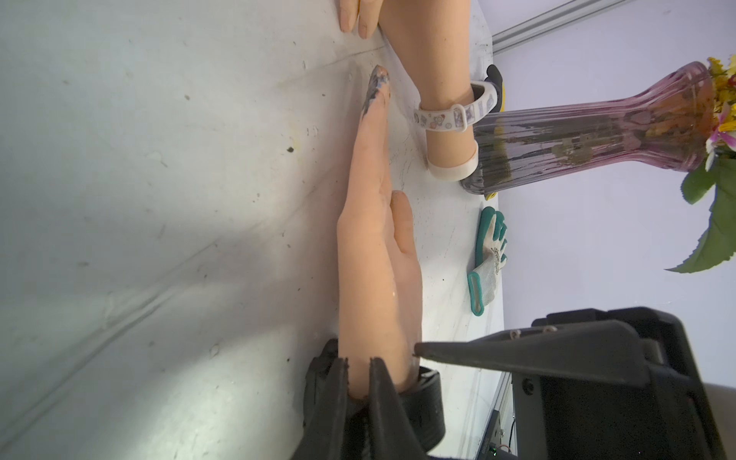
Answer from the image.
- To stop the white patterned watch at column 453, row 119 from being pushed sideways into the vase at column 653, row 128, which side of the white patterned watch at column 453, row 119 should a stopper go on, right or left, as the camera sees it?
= right
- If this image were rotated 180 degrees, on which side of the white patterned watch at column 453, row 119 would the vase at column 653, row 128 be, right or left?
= left
